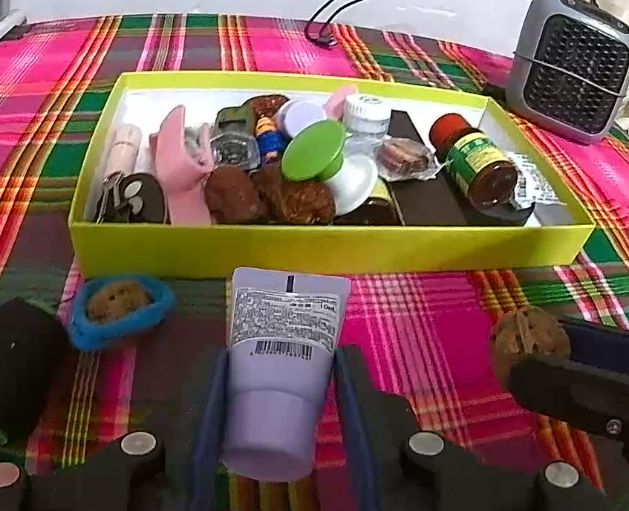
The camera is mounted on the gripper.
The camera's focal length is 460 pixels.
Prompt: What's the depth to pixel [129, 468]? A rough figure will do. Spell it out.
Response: Seven centimetres

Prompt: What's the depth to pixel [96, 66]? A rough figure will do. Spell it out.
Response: Thirty-five centimetres

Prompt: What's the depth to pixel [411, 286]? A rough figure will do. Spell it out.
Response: Twenty-two centimetres

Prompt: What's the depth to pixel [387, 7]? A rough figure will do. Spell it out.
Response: Sixty-one centimetres

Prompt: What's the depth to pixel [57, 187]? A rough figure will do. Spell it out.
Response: Twenty-three centimetres

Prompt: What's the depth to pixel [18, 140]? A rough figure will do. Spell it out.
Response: Twenty-five centimetres

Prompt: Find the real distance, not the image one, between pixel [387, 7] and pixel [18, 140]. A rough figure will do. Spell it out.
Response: Fifty-six centimetres

